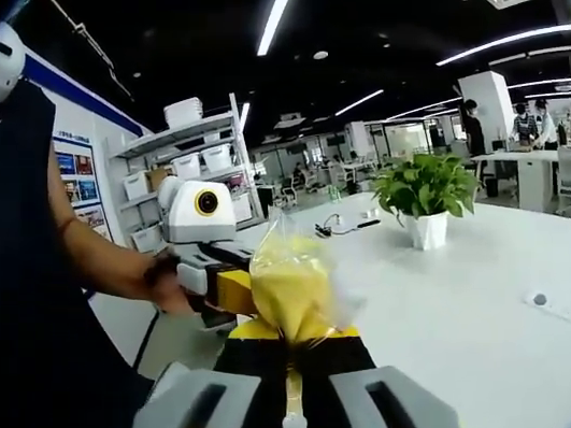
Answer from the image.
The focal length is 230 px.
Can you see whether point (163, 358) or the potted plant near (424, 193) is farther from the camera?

point (163, 358)

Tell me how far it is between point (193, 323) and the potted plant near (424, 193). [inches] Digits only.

87.7

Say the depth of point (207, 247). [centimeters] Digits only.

21.9

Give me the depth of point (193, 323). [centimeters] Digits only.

193.6

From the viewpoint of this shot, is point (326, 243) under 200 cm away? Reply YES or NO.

YES

